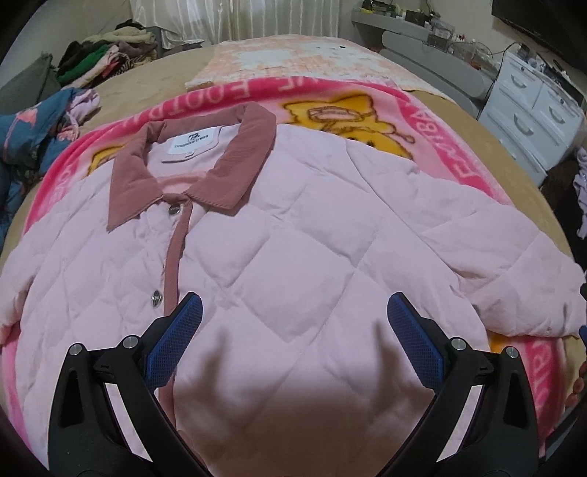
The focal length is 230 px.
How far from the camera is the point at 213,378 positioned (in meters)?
0.122

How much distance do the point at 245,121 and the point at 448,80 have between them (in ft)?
4.580

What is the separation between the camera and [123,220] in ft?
0.637

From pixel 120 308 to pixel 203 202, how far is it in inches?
5.00

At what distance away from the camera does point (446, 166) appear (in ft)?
0.885

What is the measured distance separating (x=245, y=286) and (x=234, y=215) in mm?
66

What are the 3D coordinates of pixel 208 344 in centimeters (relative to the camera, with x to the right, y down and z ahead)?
(-5.9, 7.7, 13.6)

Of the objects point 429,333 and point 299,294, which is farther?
point 299,294

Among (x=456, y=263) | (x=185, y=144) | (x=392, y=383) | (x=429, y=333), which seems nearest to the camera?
(x=429, y=333)

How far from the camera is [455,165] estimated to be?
0.894ft

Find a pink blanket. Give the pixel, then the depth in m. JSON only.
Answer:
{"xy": [459, 147], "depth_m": 0.305}

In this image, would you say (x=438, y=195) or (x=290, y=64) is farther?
(x=290, y=64)

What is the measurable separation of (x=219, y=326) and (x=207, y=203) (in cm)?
11.3

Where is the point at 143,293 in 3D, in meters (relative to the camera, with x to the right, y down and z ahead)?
(-0.126, 0.051, 0.156)

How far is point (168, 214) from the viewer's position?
0.653ft

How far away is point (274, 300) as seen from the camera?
6.02 inches

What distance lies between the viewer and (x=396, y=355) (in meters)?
0.126

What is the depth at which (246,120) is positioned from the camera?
0.262 meters
